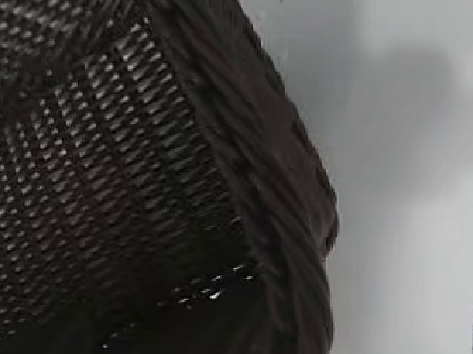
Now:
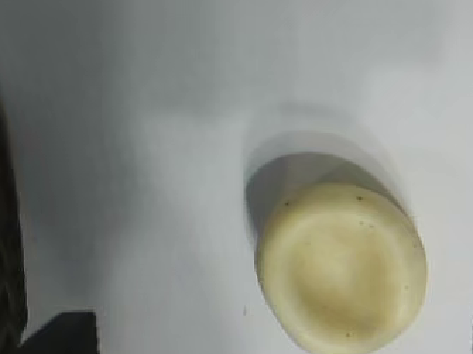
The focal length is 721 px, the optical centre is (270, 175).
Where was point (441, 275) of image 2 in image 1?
out of view
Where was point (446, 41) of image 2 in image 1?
out of view
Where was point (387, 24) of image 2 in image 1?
out of view
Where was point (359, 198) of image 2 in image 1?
out of view
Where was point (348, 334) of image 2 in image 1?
out of view
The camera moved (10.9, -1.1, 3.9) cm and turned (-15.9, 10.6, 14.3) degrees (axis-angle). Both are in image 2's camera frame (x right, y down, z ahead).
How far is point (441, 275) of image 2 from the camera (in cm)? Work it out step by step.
Same point in image 1: out of view, so can't triangulate
Depth: about 25.9 cm
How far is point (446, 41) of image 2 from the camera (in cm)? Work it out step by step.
Same point in image 1: out of view, so can't triangulate
Depth: about 23.6 cm
